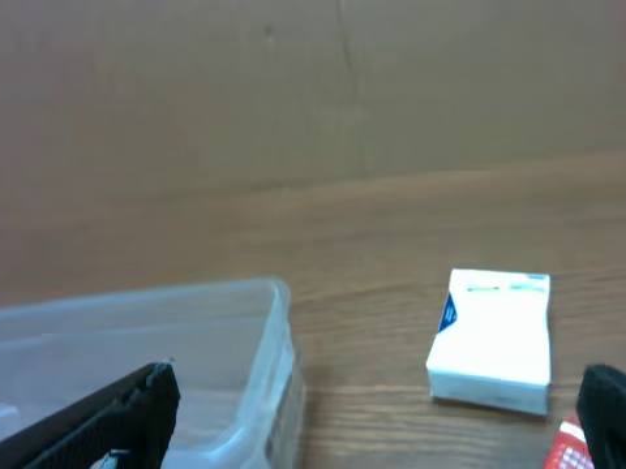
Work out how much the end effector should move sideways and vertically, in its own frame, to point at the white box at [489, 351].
right by 8.1 cm and down by 12.5 cm
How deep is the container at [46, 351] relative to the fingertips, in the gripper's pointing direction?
21.1 cm
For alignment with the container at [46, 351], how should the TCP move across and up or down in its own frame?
left by 28.1 cm and down by 17.1 cm
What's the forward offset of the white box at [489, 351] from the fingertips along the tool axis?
16.1 cm
